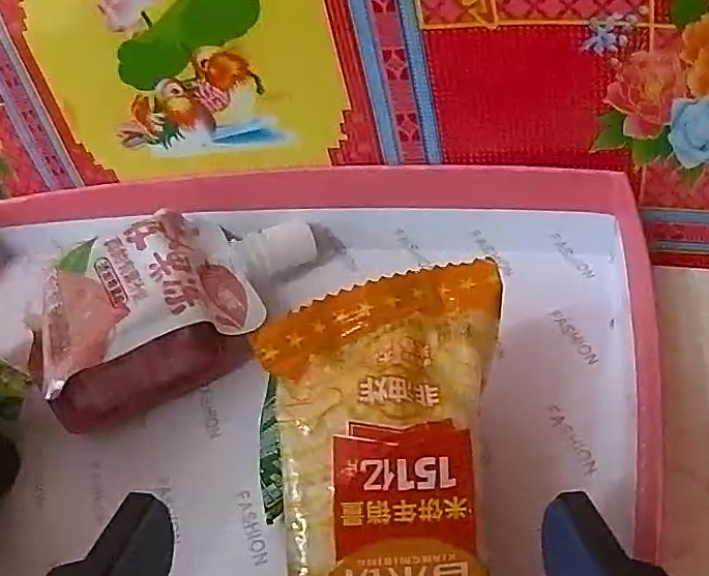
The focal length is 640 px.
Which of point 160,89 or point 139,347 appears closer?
point 139,347

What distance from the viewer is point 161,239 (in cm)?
20.1

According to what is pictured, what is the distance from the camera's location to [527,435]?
15.6cm

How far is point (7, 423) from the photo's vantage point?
200 mm

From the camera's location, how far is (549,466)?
0.149 m

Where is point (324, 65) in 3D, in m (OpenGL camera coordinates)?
(-0.009, 0.067, -0.183)

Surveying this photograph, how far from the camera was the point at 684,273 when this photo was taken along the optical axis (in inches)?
7.44

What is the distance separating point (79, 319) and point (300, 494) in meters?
0.109

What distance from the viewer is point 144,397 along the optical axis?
0.605 ft

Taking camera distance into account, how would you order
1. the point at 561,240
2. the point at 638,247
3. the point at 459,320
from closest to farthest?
the point at 459,320
the point at 638,247
the point at 561,240

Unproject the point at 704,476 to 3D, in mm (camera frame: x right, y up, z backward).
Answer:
(89, -47, -139)

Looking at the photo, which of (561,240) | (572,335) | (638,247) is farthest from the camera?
(561,240)

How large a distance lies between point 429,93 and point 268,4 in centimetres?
5.4

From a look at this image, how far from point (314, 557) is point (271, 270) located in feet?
0.409

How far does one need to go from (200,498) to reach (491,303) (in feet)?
0.314

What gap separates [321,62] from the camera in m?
0.183

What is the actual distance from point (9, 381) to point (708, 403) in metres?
0.215

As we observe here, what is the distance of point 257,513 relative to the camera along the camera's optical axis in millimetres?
157

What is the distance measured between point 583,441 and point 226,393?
10.4cm

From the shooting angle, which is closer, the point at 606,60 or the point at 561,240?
the point at 606,60

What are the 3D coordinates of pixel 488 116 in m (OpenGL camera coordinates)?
(0.040, 0.052, -0.183)

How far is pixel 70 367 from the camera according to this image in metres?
0.169
